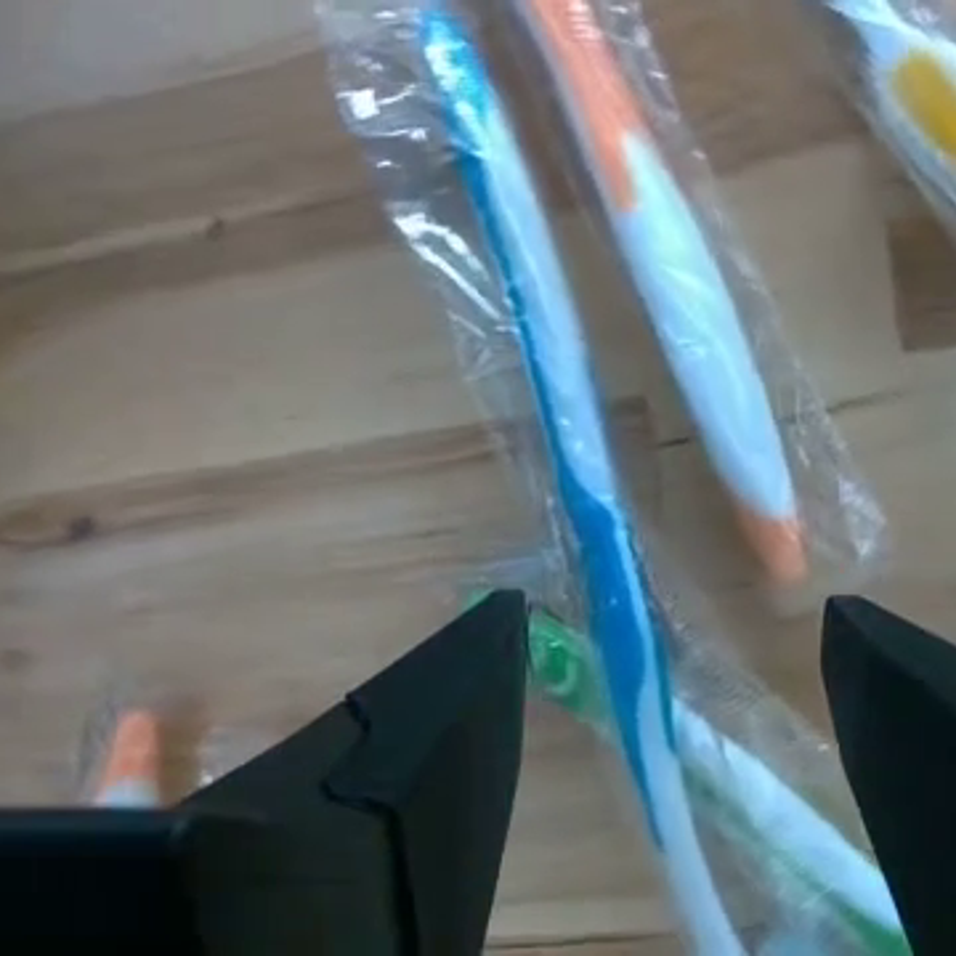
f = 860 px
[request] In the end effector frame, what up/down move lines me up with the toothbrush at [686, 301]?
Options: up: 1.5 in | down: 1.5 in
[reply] up: 1.5 in
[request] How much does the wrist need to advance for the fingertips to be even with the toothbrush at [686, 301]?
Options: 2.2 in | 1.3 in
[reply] 1.3 in
